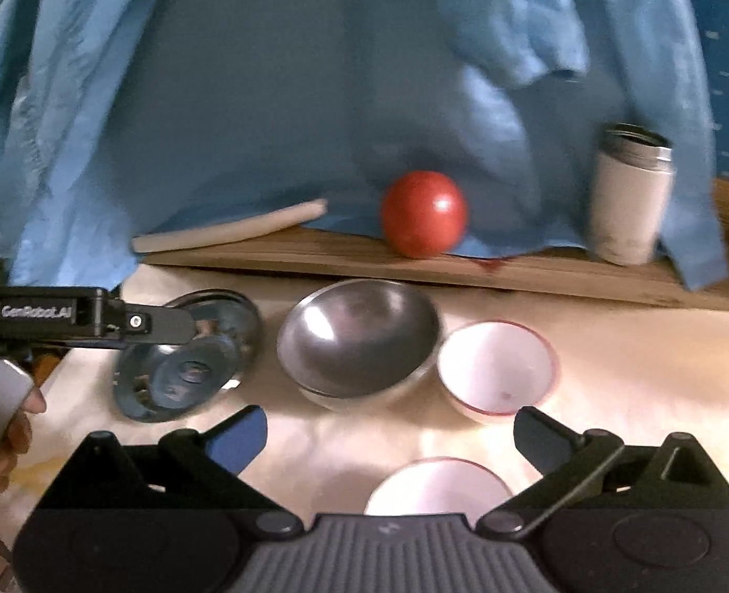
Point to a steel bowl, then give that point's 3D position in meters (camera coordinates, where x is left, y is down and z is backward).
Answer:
(357, 340), at (0.005, 0.034, -0.293)

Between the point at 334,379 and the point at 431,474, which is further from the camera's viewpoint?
the point at 334,379

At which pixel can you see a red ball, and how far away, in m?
(422,214), 0.272 m

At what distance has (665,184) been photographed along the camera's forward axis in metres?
0.217

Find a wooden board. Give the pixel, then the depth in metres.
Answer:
(438, 267), 0.293 metres

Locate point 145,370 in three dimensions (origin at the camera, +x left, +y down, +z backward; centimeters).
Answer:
(20.3, 6.6, -30.6)

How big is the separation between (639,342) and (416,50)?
28.8 centimetres

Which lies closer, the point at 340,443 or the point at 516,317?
the point at 340,443

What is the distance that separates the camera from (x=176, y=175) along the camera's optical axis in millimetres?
349

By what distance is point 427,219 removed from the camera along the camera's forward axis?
271mm

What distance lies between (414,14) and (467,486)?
0.314m

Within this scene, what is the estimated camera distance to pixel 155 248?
14.96 inches

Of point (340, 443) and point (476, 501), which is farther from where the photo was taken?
point (340, 443)

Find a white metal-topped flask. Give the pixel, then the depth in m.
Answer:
(631, 199), 0.231 m

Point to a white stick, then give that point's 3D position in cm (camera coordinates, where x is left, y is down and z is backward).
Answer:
(229, 233), at (13.6, -6.4, -36.4)

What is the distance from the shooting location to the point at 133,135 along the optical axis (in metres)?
0.310

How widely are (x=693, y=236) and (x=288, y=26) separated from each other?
1.303ft

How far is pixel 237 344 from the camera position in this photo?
31.4 cm

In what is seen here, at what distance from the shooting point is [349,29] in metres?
0.248

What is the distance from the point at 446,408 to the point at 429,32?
0.883 feet

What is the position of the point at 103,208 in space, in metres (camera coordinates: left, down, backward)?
(0.290, -0.098, -0.342)

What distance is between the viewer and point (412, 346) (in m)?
0.271
